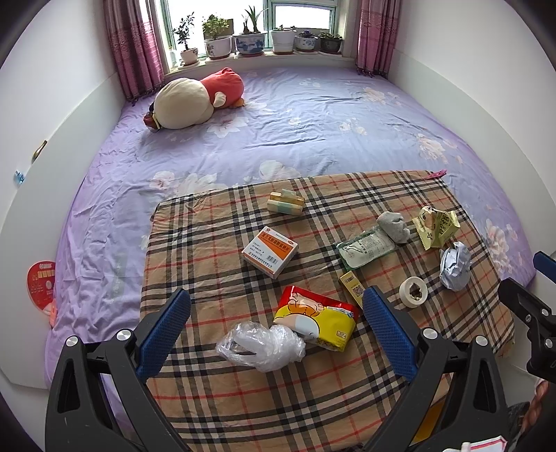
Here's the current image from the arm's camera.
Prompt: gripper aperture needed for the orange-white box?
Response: ~5.2cm

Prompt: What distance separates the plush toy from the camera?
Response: ~78.7cm

